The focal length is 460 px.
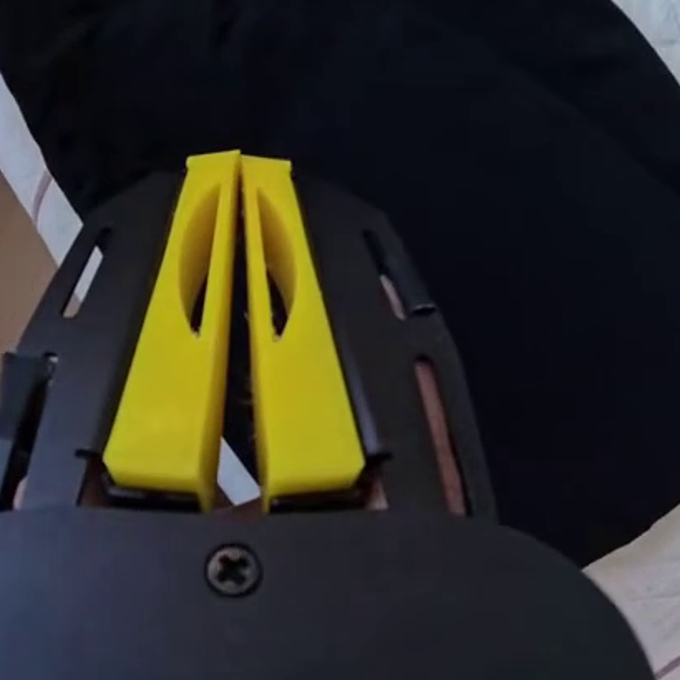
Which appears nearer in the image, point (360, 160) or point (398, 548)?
point (398, 548)

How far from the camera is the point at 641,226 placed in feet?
0.59

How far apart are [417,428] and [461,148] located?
16.1 cm

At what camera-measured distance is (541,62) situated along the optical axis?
17.9 centimetres

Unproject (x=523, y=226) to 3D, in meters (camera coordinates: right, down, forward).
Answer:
(0.082, -0.046, 0.195)

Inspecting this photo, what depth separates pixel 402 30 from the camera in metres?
0.19

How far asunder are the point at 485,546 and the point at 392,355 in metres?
0.04

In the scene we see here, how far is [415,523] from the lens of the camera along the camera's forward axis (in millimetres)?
59

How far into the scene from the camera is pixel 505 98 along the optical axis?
186 mm

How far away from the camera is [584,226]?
7.40 inches

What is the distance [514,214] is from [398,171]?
0.185 feet

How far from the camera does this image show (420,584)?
55 millimetres

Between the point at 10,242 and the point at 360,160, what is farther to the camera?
the point at 10,242

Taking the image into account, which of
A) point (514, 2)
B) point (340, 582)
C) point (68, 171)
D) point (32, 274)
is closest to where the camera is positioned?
point (340, 582)

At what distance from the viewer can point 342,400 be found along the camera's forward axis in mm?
75

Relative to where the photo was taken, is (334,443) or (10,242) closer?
(334,443)

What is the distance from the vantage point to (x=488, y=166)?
0.19 meters

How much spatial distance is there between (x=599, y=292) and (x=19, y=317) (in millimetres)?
1330

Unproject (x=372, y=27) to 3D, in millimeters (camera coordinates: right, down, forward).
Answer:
(22, -149, 192)

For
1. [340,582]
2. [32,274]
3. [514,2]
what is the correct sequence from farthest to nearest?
[32,274] → [514,2] → [340,582]

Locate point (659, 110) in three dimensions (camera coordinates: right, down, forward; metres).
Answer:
(0.150, -0.090, 0.168)

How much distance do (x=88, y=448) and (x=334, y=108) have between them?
0.641ft
